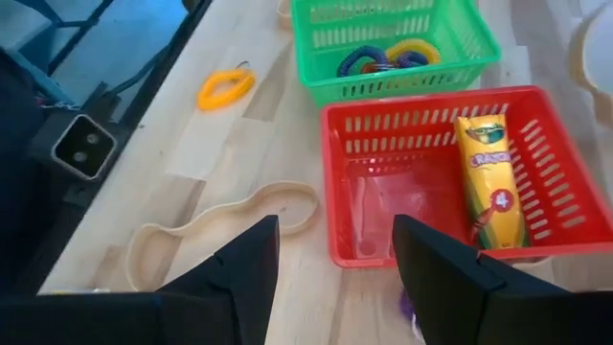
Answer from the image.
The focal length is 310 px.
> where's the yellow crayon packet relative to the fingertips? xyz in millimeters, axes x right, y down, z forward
(106, -11, 94)
